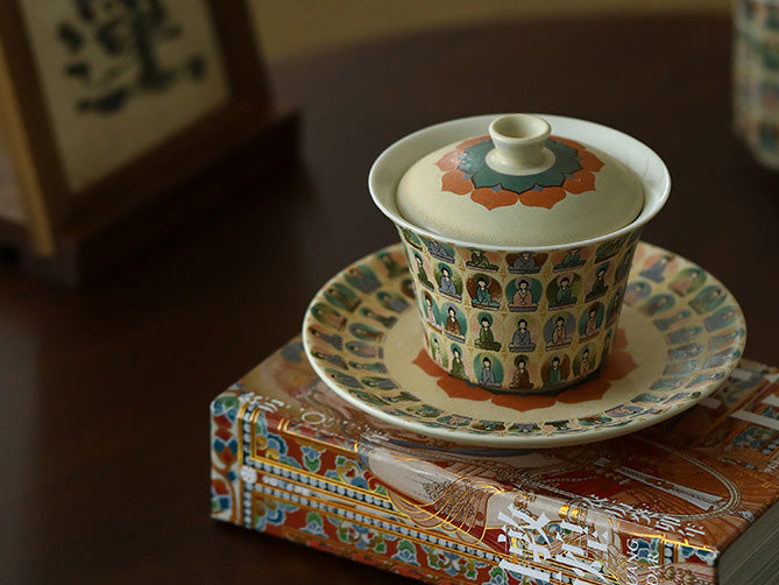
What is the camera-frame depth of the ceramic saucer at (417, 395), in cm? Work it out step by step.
Opposite edges: (304, 348), (745, 343)
Actual size across the view ≈ 14.7 cm
Apparent size = √((745 - 304)² + (348 - 343)²) = 441 px
Focal length ≈ 3580 px
Depth = focal length · actual size / apparent size = 3580 · 14.7 / 441 = 119.3 cm
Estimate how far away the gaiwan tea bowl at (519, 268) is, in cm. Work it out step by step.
Opposite edges: (368, 188), (671, 188)
Actual size across the view ≈ 9.8 cm
Apparent size = 671 - 368 = 303 px
Depth = focal length · actual size / apparent size = 3580 · 9.8 / 303 = 115.8 cm
